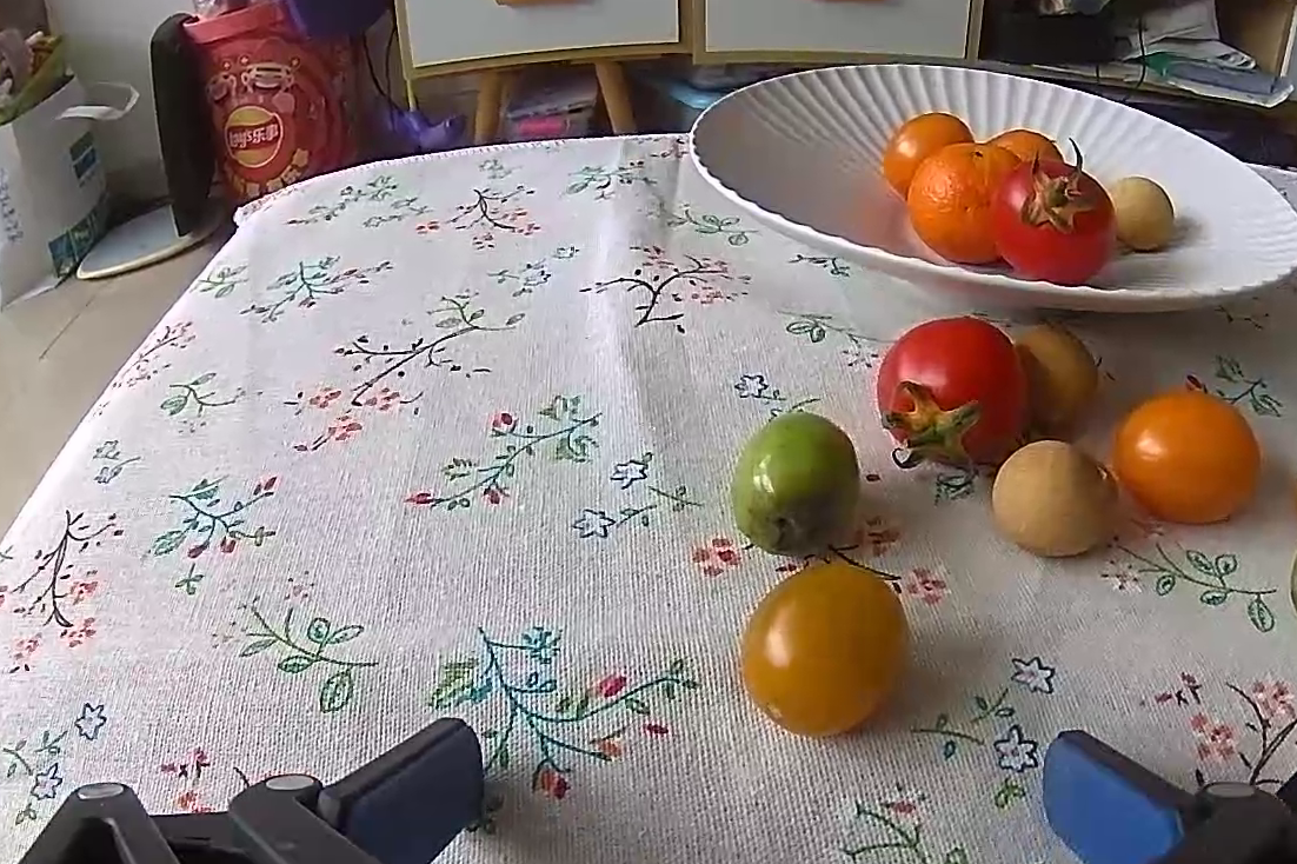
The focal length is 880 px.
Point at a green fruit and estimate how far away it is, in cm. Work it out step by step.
Position in the image: (798, 483)
Edges: (786, 555), (806, 412)
Span in the image = sqrt((806 - 786)**2 + (555 - 412)**2) = 144 px
Real span ~ 3.1 cm
Depth = focal length * real span / span in the image = 880 * 3.1 / 144 = 18.9 cm
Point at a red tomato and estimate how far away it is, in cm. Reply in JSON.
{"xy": [952, 391], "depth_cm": 19.6}
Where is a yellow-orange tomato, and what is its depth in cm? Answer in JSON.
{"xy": [820, 650], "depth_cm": 14.5}
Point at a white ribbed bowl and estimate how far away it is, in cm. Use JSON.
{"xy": [792, 161], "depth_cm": 29.2}
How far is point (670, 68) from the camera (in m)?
1.11
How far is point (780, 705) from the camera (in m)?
0.15
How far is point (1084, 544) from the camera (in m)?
0.18
